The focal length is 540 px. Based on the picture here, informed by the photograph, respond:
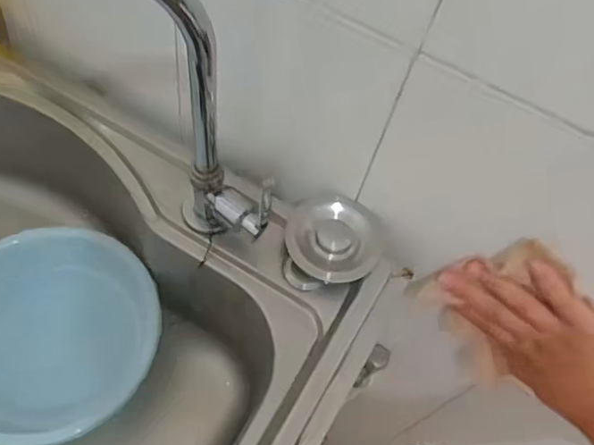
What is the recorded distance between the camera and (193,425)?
617 millimetres

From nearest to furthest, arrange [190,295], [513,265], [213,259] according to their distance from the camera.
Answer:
[513,265], [213,259], [190,295]

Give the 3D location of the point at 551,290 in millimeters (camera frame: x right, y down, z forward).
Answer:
(190, 51, 420)

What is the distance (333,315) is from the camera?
1.509 feet

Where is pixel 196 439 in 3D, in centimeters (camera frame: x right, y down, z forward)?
(-11.6, 24.8, 60.8)

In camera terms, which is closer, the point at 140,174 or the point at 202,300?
the point at 140,174

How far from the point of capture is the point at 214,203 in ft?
1.47

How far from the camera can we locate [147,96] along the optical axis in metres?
0.61

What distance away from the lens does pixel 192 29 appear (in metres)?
0.31

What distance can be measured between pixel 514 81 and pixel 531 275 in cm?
19.4

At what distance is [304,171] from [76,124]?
0.24 meters

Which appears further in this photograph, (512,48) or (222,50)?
(512,48)

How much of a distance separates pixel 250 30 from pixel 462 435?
2.775 feet

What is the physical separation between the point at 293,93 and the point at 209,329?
0.26 metres

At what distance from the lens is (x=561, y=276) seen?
0.41 meters

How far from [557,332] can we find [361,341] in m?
0.15

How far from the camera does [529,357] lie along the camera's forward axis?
458mm

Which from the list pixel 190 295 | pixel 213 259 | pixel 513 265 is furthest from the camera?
pixel 190 295

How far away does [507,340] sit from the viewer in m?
0.47

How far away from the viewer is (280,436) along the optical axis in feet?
1.30

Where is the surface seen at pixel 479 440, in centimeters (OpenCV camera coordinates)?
(32.3, 39.0, 98.9)

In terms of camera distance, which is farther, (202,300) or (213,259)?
(202,300)

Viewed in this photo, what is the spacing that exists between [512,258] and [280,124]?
0.22 meters
